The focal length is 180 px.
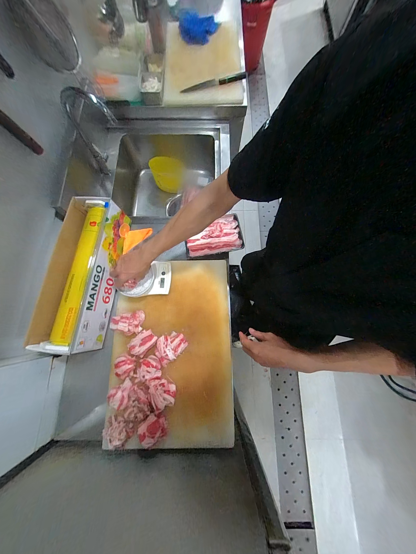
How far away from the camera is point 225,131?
3.176ft

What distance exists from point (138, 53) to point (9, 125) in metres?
0.881

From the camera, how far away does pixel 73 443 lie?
0.562 meters

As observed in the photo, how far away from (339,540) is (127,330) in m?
1.824

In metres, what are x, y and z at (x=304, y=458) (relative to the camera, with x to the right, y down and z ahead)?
(0.639, 1.199, 1.202)

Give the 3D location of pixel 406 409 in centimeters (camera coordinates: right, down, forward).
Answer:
(143.4, 95.9, 131.9)

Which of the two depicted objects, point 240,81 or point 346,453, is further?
point 346,453

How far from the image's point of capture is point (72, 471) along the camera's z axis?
494mm

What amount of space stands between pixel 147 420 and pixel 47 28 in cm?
127.1

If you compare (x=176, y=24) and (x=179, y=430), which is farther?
(x=176, y=24)

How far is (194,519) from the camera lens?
1.292ft

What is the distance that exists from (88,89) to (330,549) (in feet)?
8.849

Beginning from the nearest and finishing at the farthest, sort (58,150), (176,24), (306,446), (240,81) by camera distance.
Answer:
(58,150)
(240,81)
(176,24)
(306,446)

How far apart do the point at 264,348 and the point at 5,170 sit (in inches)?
36.49

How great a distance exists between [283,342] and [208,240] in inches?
17.34

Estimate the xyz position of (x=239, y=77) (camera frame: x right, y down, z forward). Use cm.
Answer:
(15.2, -96.3, 87.9)

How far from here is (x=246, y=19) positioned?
5.094 ft

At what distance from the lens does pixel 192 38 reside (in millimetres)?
1070

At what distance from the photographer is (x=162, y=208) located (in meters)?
1.188

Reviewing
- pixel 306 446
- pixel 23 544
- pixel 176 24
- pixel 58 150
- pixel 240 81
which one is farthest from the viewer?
pixel 306 446

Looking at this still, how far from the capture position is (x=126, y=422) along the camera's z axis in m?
0.548

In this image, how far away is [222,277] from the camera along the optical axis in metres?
0.678

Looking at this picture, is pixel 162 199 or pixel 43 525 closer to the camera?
pixel 43 525
